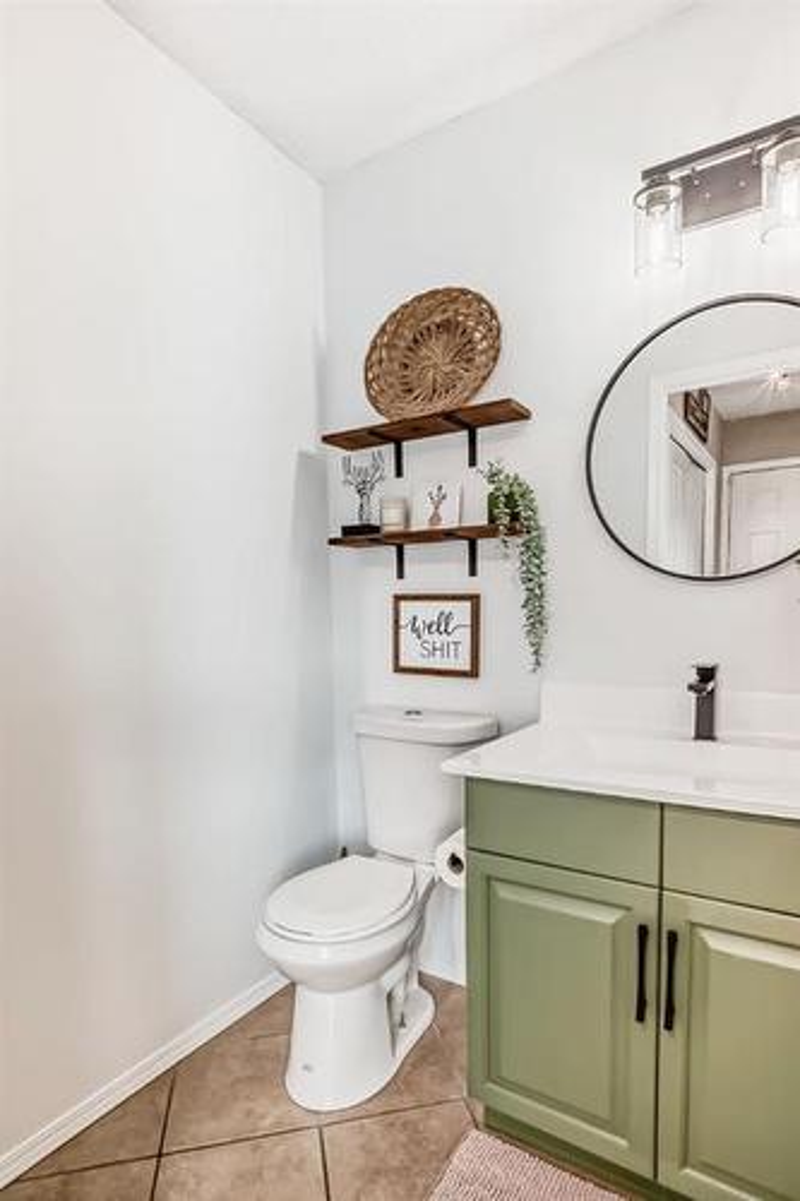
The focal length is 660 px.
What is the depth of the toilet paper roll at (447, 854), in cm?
157.2
